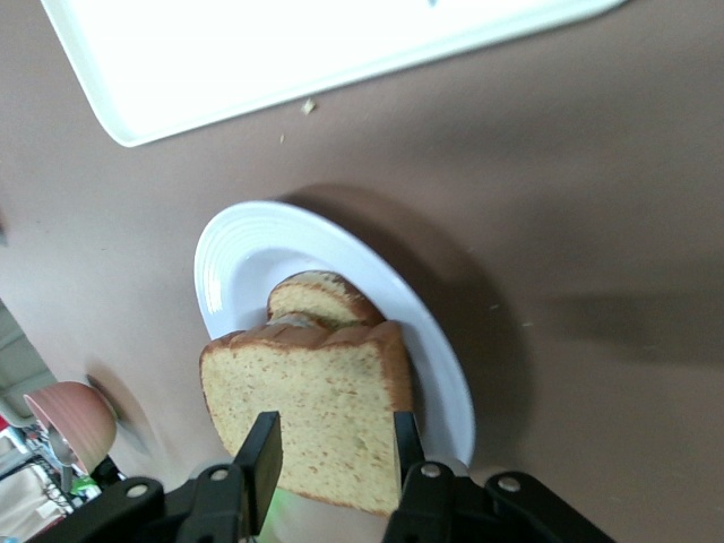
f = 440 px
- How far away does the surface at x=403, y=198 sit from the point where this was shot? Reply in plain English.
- Around 218 millimeters.
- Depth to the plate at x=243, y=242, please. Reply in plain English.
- Looks like 260 millimeters.
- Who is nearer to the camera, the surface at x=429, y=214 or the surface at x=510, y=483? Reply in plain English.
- Looks like the surface at x=510, y=483.
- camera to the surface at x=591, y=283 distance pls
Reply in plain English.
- The depth is 181 millimeters.
